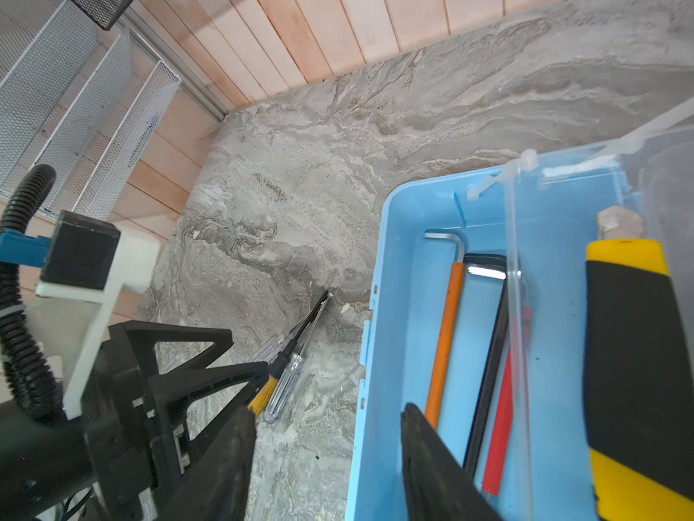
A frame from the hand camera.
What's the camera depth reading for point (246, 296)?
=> 418 millimetres
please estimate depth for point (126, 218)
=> 596 millimetres
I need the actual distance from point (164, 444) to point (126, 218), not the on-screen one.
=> 625 millimetres
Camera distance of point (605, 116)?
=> 279 millimetres
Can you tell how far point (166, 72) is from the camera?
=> 527 millimetres
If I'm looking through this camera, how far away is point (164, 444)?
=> 142 millimetres
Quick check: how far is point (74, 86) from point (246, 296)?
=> 486 millimetres
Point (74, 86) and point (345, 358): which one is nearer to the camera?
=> Point (345, 358)
